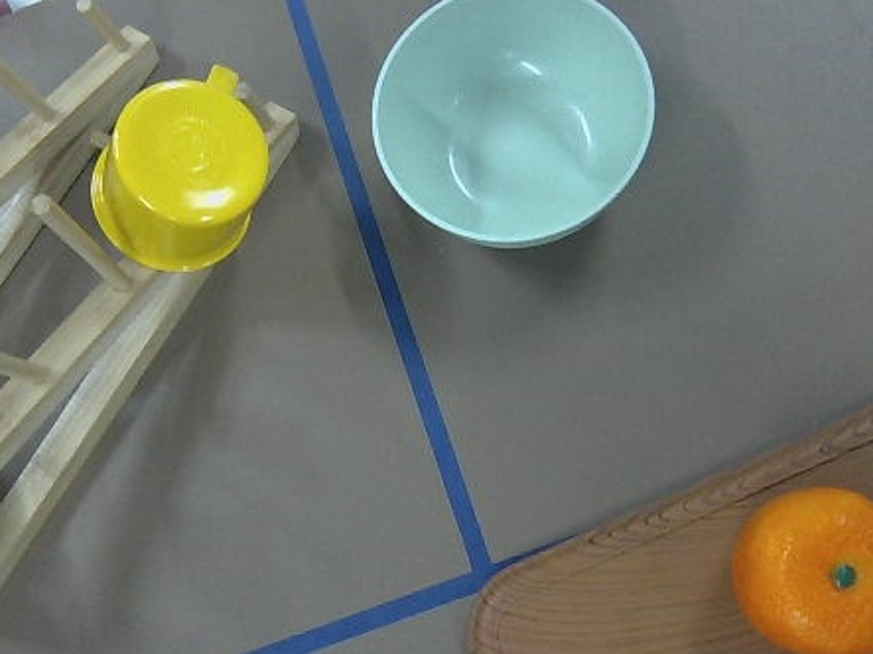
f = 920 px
| breadth of the yellow cup | 8.2 cm |
| spatial distance the orange near column 826, row 572 to the yellow cup near column 182, row 178 | 30.7 cm |
| the orange depth estimate | 36.7 cm |
